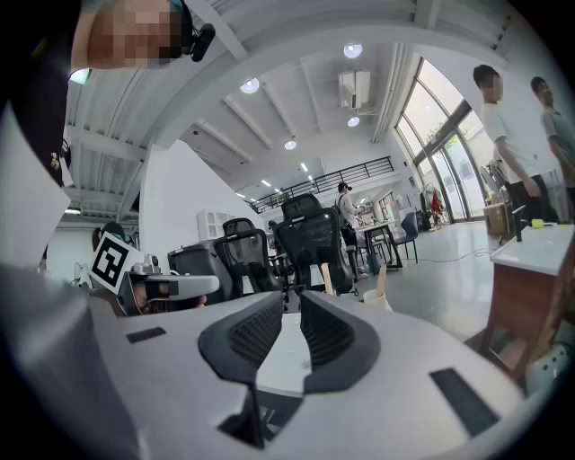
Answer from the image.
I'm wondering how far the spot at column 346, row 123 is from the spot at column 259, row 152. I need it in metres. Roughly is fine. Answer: 4.45 m
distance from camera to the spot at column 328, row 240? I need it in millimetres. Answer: 971 mm
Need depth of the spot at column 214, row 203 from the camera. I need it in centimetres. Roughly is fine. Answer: 313 cm
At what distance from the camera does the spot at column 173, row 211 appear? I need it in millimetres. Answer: 1971 mm
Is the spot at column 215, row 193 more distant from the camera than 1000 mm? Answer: Yes
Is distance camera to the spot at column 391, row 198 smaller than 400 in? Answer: Yes
